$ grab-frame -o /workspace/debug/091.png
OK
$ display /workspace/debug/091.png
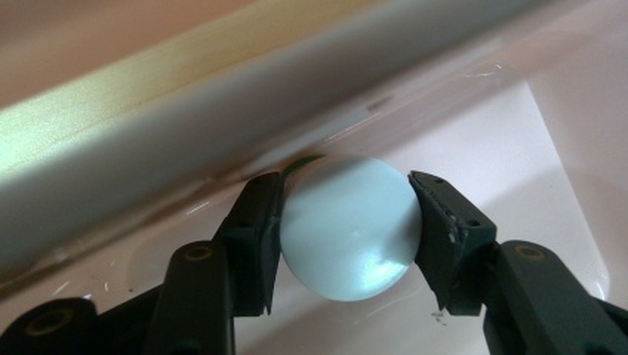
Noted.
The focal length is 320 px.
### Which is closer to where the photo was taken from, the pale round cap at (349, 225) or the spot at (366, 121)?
pale round cap at (349, 225)

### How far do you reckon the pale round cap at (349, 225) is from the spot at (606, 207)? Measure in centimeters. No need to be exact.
15

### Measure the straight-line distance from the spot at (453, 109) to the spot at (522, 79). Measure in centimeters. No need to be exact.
4

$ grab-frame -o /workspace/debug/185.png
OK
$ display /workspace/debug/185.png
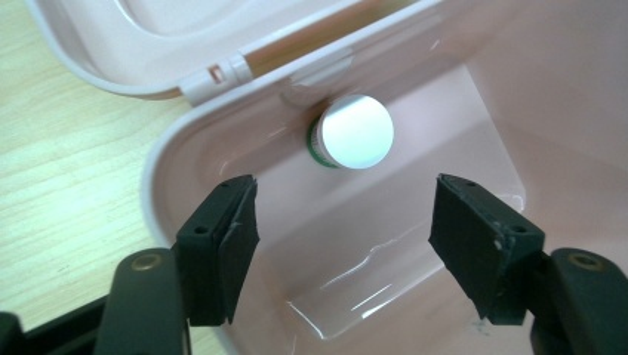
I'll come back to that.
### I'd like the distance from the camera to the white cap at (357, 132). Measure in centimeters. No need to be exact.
17

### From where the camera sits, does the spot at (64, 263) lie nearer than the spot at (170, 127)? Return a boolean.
False

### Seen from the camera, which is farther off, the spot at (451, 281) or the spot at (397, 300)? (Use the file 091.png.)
spot at (397, 300)

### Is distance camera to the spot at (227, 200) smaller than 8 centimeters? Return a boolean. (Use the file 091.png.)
False

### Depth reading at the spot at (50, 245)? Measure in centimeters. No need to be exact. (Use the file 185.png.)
20

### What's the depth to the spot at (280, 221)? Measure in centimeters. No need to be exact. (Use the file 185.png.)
22

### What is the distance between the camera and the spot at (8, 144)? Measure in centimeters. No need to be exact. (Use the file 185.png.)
19

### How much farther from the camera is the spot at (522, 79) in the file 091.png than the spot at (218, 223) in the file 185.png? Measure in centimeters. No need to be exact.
8

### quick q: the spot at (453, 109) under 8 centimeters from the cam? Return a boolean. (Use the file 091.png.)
False

